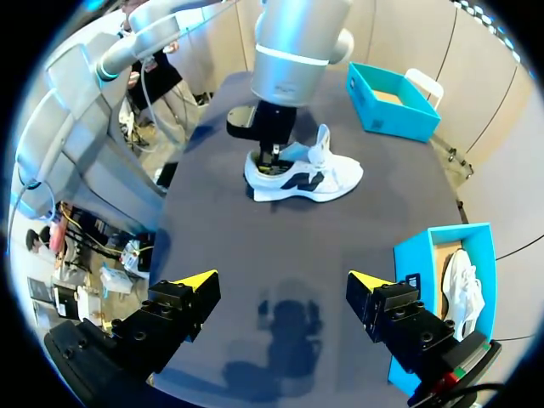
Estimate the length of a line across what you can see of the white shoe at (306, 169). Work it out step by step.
Actual size ≈ 24.9 cm
Edges: (250, 192), (342, 156)
Size in the image = √((342 − 250)² + (192 − 156)²) = 99 px
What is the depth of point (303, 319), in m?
0.328
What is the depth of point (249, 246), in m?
0.401
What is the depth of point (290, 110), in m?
0.242
